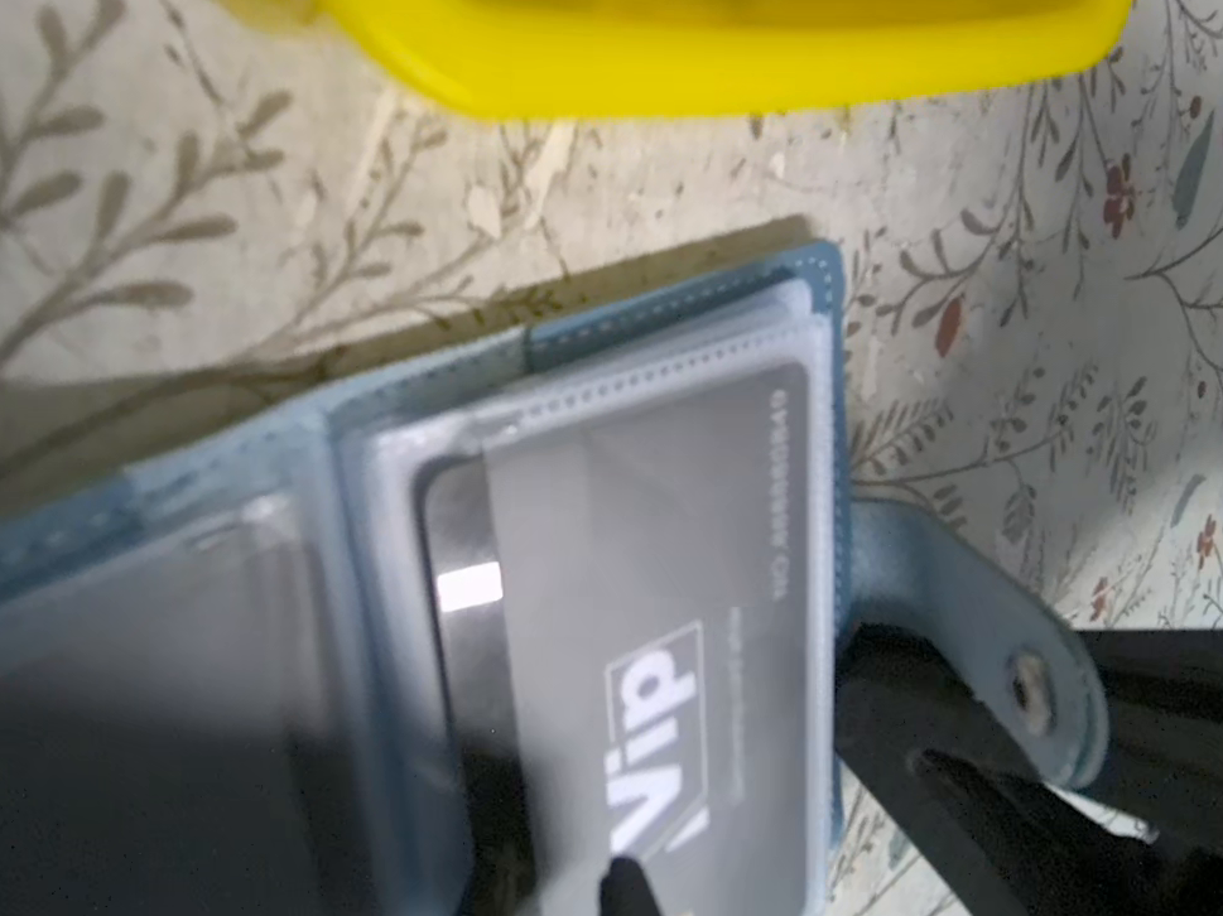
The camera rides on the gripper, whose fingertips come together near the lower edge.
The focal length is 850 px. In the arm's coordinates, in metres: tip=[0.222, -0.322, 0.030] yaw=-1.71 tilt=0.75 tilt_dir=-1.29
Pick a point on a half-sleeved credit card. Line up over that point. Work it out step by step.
Half-sleeved credit card: pixel (663, 583)
Going straight down, the gripper lands at: (546, 903)
Gap right in the image ≈ 0.018 m
Gap up in the image ≈ 0.032 m
Image right, in the arm's axes = (cos(yaw), sin(yaw)) = (cos(-1.71), sin(-1.71)) = (-0.139, -0.990)
Image up, in the arm's axes = (-sin(yaw), cos(yaw)) = (0.990, -0.139)
Move = gap right × image right + gap up × image up = 0.018 × (-0.139, -0.990) + 0.032 × (0.990, -0.139) = (0.029, -0.022) m
Goal = tip + move = (0.222, -0.322) + (0.029, -0.022) = (0.251, -0.344) m
Length of the move = √(0.029² + (-0.022)²) = 0.036 m
Already lined up (within 0.02 m)? 0.036 ≥ 0.02, so no
